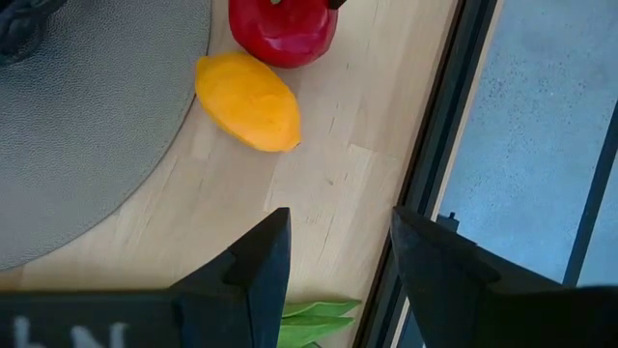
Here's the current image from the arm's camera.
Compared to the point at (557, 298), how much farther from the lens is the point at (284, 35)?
Roughly 0.145 m.
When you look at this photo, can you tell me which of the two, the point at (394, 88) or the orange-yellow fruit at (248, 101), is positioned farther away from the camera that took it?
The point at (394, 88).
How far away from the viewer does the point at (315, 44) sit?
Roughly 0.191 m.
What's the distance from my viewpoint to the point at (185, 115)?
Roughly 0.219 m.
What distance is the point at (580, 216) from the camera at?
Roughly 1.204 m.
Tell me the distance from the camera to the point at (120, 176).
Roughly 0.214 m.
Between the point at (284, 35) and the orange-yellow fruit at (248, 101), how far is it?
Roughly 0.044 m.
